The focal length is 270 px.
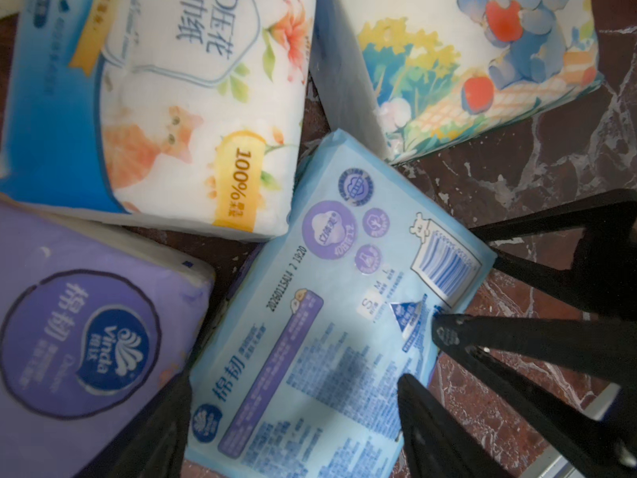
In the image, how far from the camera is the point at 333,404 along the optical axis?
0.108 meters

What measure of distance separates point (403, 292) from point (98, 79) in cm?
12.7

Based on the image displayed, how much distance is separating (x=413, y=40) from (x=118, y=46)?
11.2cm

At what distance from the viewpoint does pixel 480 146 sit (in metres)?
0.205

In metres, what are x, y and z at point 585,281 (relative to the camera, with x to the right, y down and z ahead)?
(0.151, 0.023, 0.165)

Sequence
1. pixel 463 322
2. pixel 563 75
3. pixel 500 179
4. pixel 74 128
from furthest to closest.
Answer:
pixel 500 179 > pixel 563 75 > pixel 463 322 > pixel 74 128

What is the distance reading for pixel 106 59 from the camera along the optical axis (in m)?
0.074

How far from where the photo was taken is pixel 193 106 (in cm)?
8.1

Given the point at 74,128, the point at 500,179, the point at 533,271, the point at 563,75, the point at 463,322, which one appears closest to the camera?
the point at 74,128

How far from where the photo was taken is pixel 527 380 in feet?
0.385

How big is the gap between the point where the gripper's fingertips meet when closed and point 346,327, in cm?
2.9

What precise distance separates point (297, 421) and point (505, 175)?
21.3 centimetres

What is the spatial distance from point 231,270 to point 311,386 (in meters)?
0.076

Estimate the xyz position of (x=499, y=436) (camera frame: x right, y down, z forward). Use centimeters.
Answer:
(13.2, 13.7, 21.0)

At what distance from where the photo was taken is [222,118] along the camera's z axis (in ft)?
0.278

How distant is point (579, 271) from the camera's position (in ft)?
0.542

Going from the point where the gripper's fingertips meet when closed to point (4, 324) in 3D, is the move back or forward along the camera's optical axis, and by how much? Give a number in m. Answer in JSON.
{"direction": "back", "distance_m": 0.020}

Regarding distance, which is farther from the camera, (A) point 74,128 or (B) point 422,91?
(B) point 422,91

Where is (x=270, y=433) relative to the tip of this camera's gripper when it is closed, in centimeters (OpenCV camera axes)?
(-1.1, 1.9, 0.5)

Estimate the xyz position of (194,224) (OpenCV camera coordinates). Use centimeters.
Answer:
(-4.5, -0.5, 9.3)

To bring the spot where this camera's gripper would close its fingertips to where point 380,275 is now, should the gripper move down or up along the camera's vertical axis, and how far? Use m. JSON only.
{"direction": "up", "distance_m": 0.036}

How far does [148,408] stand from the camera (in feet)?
0.239

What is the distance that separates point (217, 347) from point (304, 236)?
0.051 metres

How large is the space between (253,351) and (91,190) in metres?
0.073

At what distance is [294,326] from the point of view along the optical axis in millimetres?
102

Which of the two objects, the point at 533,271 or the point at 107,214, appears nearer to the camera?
the point at 107,214
